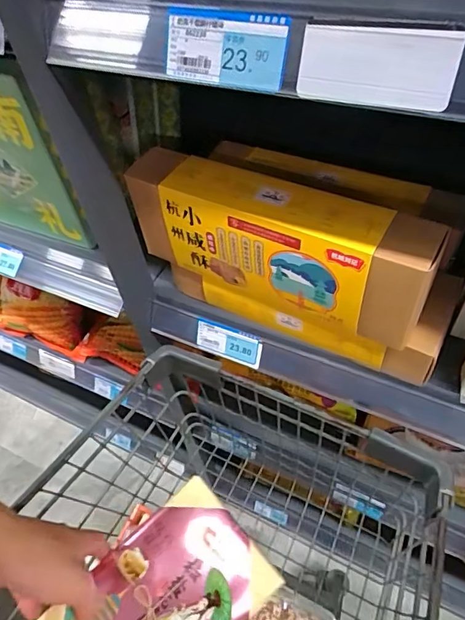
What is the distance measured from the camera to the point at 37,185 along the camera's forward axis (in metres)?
0.566

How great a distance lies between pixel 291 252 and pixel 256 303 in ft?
0.365

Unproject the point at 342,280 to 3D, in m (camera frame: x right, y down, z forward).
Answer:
(0.092, -0.024, 0.381)

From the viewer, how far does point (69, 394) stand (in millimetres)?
1289

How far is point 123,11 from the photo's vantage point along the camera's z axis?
0.297 metres

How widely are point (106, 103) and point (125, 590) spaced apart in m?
0.539

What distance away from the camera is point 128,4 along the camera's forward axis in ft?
0.960

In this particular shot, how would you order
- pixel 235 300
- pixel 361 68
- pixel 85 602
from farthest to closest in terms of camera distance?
pixel 235 300 → pixel 85 602 → pixel 361 68

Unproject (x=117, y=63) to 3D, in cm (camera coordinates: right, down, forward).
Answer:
(-7.7, -16.4, 30.4)

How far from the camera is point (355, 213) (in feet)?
1.230

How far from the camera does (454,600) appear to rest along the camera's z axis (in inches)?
36.71

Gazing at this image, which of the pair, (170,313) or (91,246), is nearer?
(170,313)

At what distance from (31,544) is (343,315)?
30.8cm

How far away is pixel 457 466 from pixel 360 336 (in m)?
0.352

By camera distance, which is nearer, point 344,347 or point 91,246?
point 344,347

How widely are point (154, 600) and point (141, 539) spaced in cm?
5.4

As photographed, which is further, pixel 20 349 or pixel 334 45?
pixel 20 349

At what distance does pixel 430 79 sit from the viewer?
0.227 meters

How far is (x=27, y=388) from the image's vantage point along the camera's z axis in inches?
52.78

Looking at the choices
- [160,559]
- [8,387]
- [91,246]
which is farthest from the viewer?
[8,387]

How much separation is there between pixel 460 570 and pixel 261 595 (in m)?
0.660

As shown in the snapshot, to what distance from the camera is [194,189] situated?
41.8 cm

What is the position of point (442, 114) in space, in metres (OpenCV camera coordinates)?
(0.106, -0.099, 0.231)
